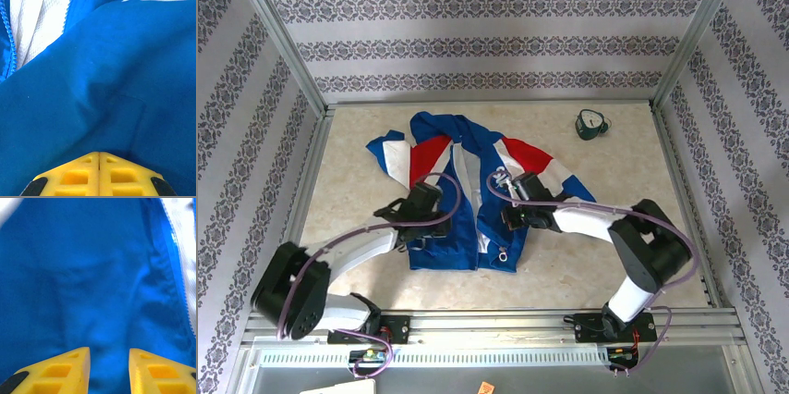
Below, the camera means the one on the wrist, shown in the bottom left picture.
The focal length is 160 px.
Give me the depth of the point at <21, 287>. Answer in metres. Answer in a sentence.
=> Relative to the camera, the point at <21, 287> sits at a depth of 0.128 metres.
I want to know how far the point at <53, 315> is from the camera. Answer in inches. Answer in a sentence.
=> In this image, the depth of the point at <53, 315> is roughly 5.1 inches.
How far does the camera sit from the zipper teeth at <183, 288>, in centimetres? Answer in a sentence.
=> The z-distance from the camera to the zipper teeth at <183, 288> is 14.3 centimetres.
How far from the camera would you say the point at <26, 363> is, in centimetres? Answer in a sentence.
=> The distance between the lens and the point at <26, 363> is 12.6 centimetres.
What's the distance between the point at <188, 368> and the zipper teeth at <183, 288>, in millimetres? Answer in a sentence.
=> From the point at <188, 368> to the zipper teeth at <183, 288> it is 96 millimetres.
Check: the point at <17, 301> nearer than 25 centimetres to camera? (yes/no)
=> Yes.
